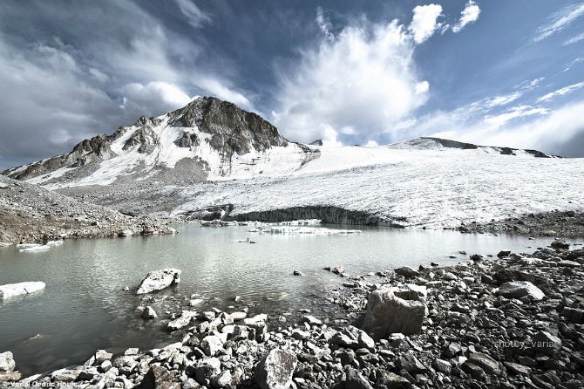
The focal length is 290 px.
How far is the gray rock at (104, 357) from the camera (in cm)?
530.9
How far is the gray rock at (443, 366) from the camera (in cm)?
466.8
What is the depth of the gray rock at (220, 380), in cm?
443.0
